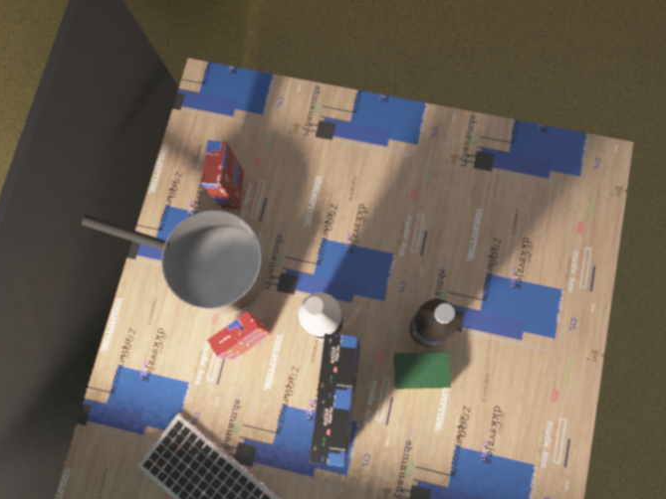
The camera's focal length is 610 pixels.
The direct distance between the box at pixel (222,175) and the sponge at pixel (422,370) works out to 0.55 m.
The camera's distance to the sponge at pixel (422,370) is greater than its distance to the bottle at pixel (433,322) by 0.18 m.
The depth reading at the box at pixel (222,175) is 1.18 m.
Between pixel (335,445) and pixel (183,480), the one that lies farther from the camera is pixel (183,480).
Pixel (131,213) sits 1.52 m from the camera.
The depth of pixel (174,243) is 1.25 m.
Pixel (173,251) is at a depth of 1.26 m.
